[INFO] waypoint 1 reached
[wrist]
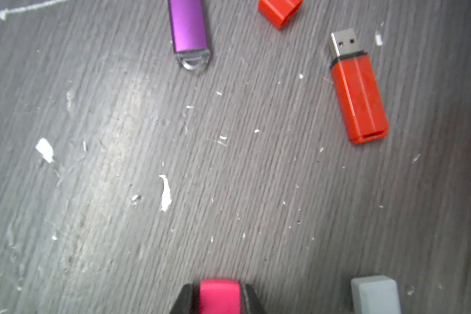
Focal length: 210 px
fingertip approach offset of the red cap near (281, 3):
6.6 cm
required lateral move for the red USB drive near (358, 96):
right
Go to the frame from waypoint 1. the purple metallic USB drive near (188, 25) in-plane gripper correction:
1.7 cm to the left, 10.2 cm up
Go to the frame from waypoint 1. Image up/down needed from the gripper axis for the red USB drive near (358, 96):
up
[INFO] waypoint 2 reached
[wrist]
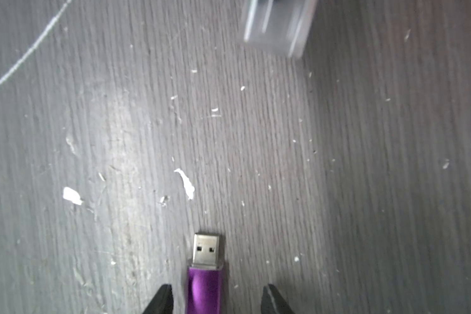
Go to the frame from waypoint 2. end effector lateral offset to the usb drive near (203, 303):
0.9 cm to the left
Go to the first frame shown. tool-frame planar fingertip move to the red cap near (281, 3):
2.8 cm to the right, 11.1 cm up
